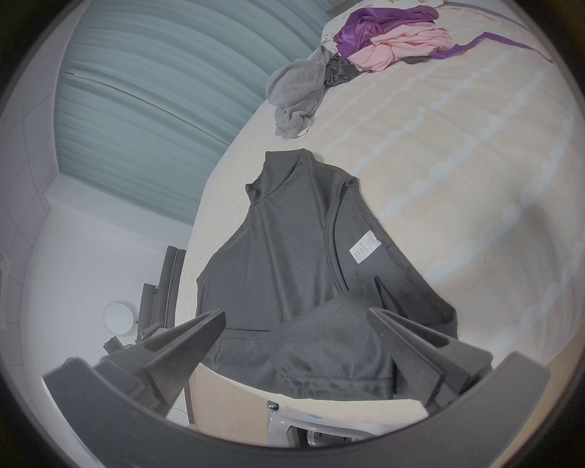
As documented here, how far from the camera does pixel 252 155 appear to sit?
0.54 m

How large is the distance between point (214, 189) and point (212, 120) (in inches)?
36.46

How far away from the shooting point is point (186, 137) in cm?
126.8

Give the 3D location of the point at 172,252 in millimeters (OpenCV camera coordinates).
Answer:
(-1801, 272, 2014)

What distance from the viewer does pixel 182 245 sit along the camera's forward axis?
7.134ft

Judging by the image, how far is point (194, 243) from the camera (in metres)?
0.83

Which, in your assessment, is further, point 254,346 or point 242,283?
point 242,283

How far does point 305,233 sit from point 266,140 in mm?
436

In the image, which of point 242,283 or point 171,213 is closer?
point 242,283

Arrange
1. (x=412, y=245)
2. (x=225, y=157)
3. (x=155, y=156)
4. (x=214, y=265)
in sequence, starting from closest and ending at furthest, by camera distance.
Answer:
1. (x=412, y=245)
2. (x=214, y=265)
3. (x=225, y=157)
4. (x=155, y=156)

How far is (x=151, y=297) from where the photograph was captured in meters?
1.58

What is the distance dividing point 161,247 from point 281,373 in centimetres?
266.8

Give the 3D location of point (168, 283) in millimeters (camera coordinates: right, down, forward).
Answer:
(-1733, 686, 1796)

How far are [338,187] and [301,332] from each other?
18.5 centimetres

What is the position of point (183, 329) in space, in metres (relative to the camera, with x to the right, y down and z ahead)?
(-0.053, 0.046, 0.060)

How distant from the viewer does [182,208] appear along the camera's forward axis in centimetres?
205.0

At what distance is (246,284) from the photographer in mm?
288

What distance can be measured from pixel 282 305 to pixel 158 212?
2814 millimetres

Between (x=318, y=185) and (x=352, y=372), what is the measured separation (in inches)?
8.88

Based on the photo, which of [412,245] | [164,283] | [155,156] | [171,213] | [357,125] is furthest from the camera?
[171,213]

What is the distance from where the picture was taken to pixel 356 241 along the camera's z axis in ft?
0.54

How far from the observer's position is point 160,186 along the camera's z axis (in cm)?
164.4

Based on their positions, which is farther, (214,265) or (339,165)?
(214,265)
